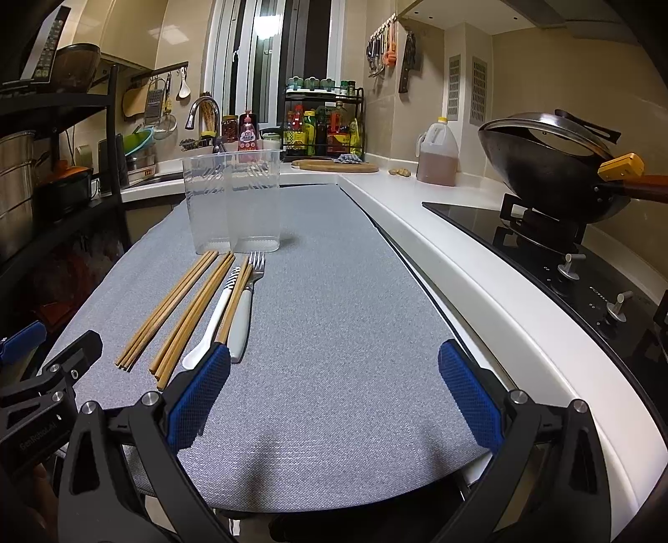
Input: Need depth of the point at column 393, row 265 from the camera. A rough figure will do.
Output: 36 centimetres
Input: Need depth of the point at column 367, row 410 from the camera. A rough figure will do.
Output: 17 centimetres
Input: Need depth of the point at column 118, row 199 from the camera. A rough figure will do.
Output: 65 centimetres
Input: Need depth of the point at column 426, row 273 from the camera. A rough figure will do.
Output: 31 centimetres
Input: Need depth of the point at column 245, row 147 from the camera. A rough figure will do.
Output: 114 centimetres
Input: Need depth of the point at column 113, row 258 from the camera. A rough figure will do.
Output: 73 centimetres
